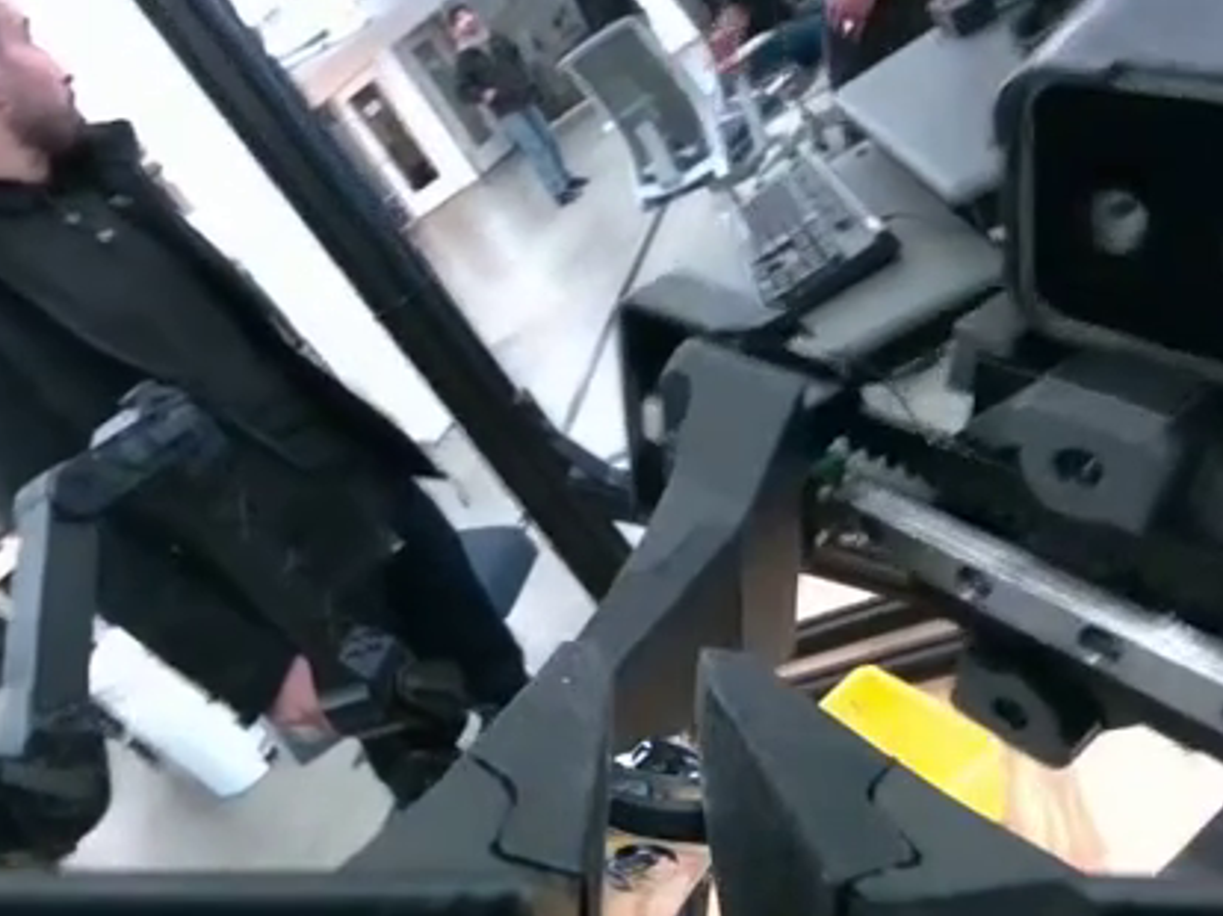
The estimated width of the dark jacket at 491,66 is thirty-seven centimetres.
